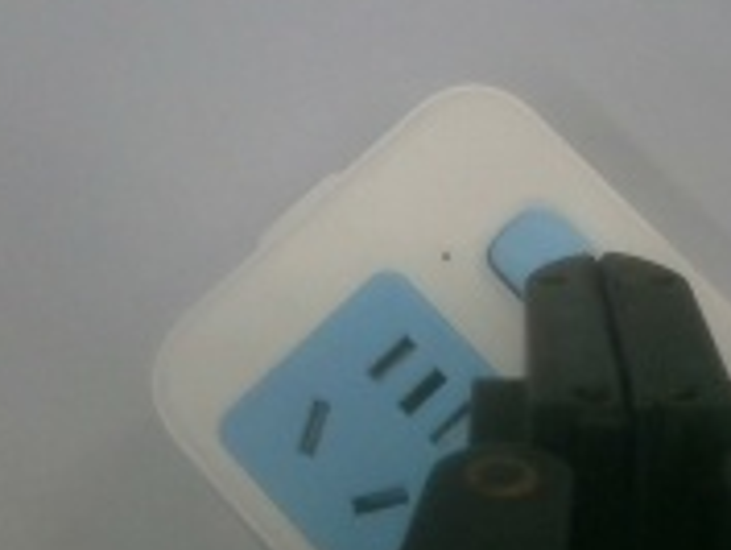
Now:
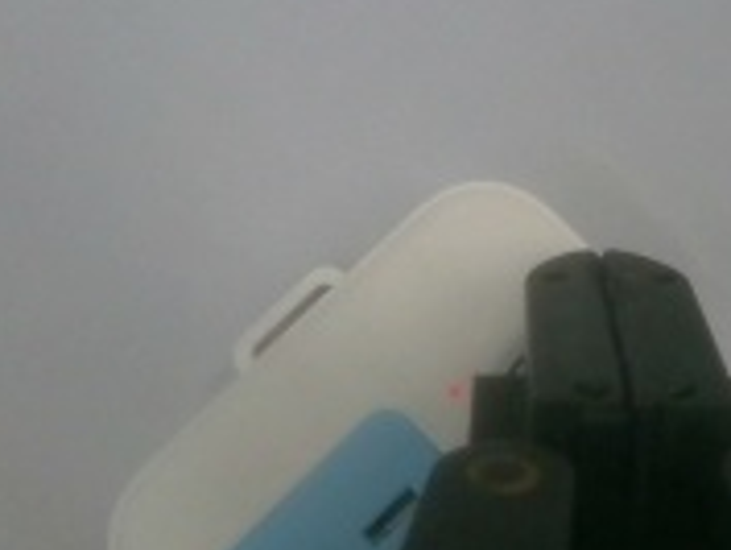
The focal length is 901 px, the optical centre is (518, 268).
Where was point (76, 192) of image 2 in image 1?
[127, 111]
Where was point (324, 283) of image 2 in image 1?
[327, 186]
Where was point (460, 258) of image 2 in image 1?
[454, 149]
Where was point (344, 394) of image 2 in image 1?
[355, 259]
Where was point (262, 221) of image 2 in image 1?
[286, 137]
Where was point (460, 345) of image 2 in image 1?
[453, 219]
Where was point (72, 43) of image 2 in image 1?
out of view
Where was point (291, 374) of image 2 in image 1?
[310, 242]
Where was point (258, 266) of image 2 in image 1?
[282, 176]
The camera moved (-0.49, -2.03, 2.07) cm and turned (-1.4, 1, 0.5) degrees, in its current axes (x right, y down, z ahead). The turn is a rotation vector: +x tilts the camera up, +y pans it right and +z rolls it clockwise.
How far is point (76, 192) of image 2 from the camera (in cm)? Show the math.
Same point in image 1: (127, 111)
Lens distortion: small
Corrected for the turn = (127, 111) rotated by (1.4, -1, -0.5) degrees = (105, 90)
Parallax in y = 90 - 192 = -102 px
Pixels from centre = 90 - 268 = -178 px
Depth = (focal length * move down - pixels from centre * move ahead) / parallax = (901 * (-2.03) - (-178) * 2.07) / (-102) = (-1829.03 - (-368.46)) / (-102) = -1460.57 / (-102) = 14.3 cm
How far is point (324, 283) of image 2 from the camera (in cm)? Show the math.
Same point in image 1: (327, 186)
Lens distortion: small
Corrected for the turn = (327, 186) rotated by (1.4, -1, -0.5) degrees = (309, 165)
Parallax in y = 165 - 283 = -118 px
Pixels from centre = 165 - 268 = -103 px
Depth = (focal length * move down - pixels from centre * move ahead) / parallax = (901 * (-2.03) - (-103) * 2.07) / (-118) = (-1829.03 - (-213.21)) / (-118) = -1615.82 / (-118) = 13.7 cm
